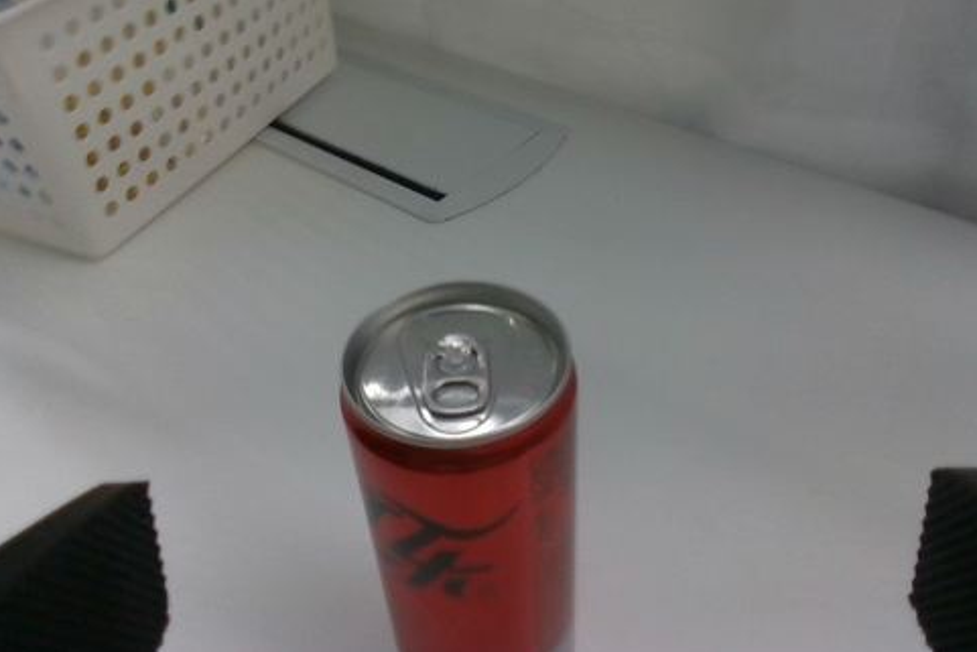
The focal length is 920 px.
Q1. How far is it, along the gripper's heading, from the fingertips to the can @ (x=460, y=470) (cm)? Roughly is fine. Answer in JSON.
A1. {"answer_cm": 7}

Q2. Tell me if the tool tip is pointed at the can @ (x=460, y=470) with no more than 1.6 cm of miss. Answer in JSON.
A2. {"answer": false}

